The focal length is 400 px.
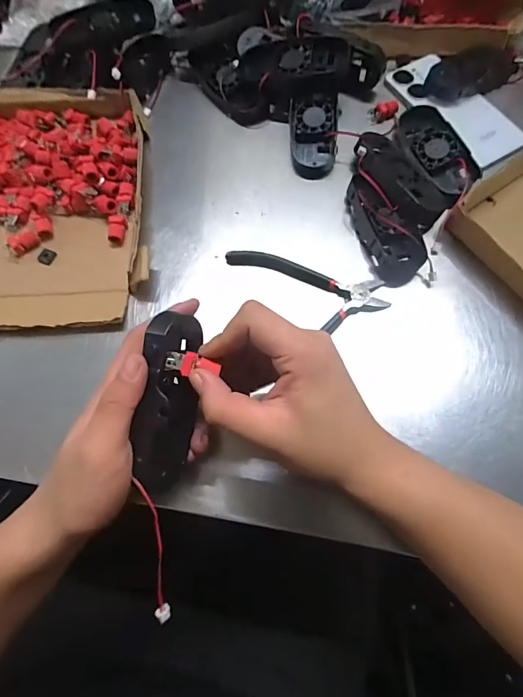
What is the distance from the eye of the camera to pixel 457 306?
349 millimetres

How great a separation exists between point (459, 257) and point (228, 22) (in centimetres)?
37.6

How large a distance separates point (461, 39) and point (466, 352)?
0.389 metres

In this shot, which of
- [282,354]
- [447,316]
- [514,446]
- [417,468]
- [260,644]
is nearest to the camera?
[282,354]

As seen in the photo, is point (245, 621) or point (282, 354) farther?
point (245, 621)

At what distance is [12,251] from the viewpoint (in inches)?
14.56

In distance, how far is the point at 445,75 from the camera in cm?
42.2

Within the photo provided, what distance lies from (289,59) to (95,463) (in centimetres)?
42.4

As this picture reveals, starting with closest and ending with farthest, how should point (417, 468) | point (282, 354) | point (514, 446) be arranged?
point (282, 354) → point (417, 468) → point (514, 446)

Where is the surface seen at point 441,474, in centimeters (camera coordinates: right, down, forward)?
(11.3, 7.8, 25.0)

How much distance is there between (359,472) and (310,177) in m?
0.309

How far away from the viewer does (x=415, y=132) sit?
0.413m

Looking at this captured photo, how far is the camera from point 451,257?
36.6 centimetres

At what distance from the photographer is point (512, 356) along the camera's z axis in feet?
1.076

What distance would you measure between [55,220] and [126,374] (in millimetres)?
245

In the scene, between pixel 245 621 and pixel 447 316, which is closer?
pixel 447 316

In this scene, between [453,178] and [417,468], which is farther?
[453,178]

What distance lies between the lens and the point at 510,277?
33.4 centimetres

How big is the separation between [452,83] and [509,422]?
0.370 m

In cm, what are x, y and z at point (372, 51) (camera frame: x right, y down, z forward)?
(11.7, -31.2, 39.8)

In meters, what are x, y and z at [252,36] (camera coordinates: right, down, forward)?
(-0.010, -0.354, 0.433)

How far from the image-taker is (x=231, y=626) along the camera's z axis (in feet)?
1.444

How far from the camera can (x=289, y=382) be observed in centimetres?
22.6
